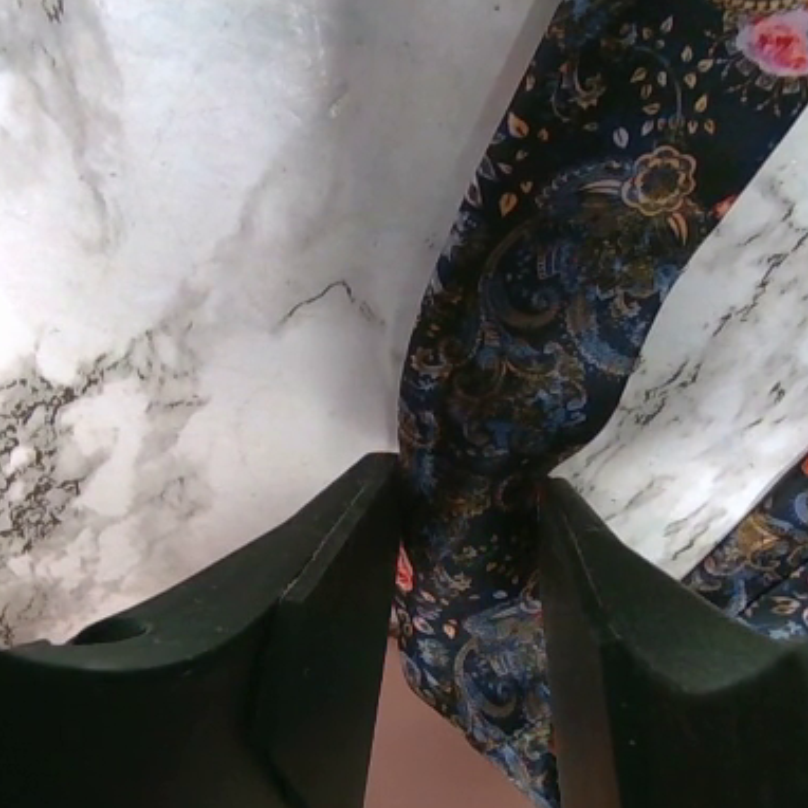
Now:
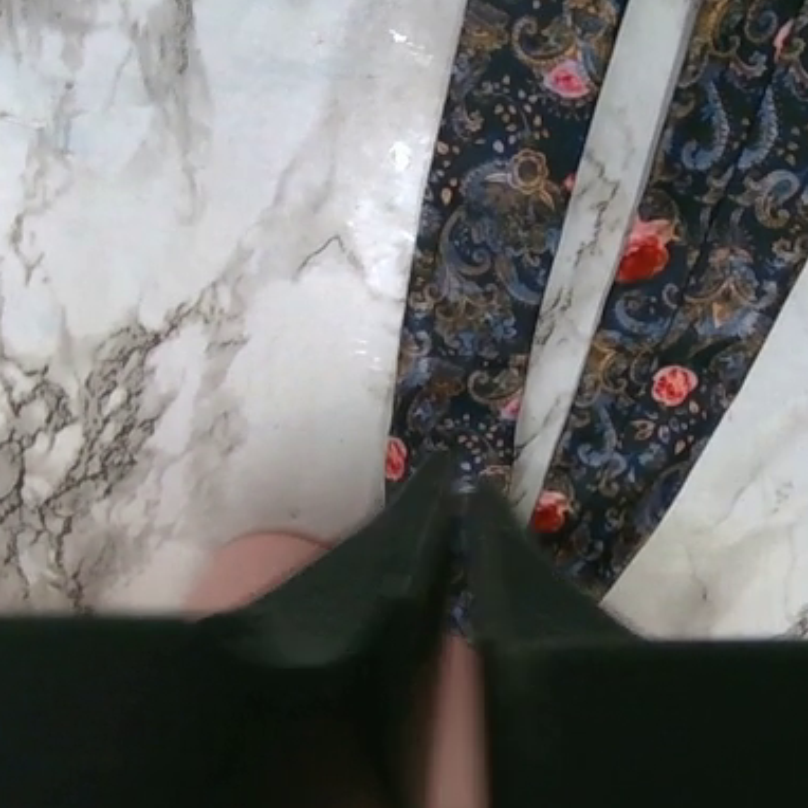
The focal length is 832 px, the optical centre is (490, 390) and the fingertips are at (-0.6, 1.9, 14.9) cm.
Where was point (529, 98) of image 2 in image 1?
[699, 63]
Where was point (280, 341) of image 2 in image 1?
[255, 404]
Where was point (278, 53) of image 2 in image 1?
out of view
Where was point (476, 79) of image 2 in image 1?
[613, 16]
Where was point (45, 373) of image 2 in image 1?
out of view
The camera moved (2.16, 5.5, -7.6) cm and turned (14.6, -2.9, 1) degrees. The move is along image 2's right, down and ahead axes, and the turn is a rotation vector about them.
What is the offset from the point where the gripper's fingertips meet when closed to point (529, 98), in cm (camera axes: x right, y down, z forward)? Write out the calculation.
Same point in image 1: (699, 63)
Lens distortion: small
Without the rotation = (699, 63) rotated by (-14.6, 2.9, -1) degrees = (726, 284)
Disparity in x = 726 - 529 = 197 px
Pixels from centre = 726 - 490 = 236 px
Depth = (focal length · move right - pixels from centre · move ahead) / disparity = (832 · 2.16 - 236 · (-7.6)) / 197 = (1797.12 - (-1793.6)) / 197 = 3590.72 / 197 = 18.2 cm
Right of the camera = (x - centre x) · depth / focal length = (529 - 490) · 18.2 / 832 = 0.9 cm
Down from the camera = (y - centre y) · depth / focal length = (98 - 390) · 18.2 / 832 = -6.4 cm
From the fingertips = (right, down, depth) - fingertips = (0.9, -6.4, 18.2) - (-0.6, 1.9, 14.9) = (1.5, -8.3, 3.3) cm
Between the fingers? no
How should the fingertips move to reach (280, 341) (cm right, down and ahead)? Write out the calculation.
Same point in image 1: (255, 404)
Lens distortion: small
Without the rotation = (255, 404) rotated by (-14.6, 2.9, -1) degrees = (294, 624)
Disparity in y = 624 - 341 = 283 px
Pixels from centre = 624 - 390 = 234 px
Depth = (focal length · move down - pixels from centre · move ahead) / disparity = (832 · 5.5 - 234 · (-7.6)) / 283 = (4576 - (-1778.4)) / 283 = 6354.4 / 283 = 22.5 cm
Right of the camera = (x - centre x) · depth / focal length = (280 - 490) · 22.5 / 832 = -5.7 cm
Down from the camera = (y - centre y) · depth / focal length = (341 - 390) · 22.5 / 832 = -1.3 cm
From the fingertips = (right, down, depth) - fingertips = (-5.7, -1.3, 22.5) - (-0.6, 1.9, 14.9) = (-5.1, -3.2, 7.6) cm
Between the fingers? no
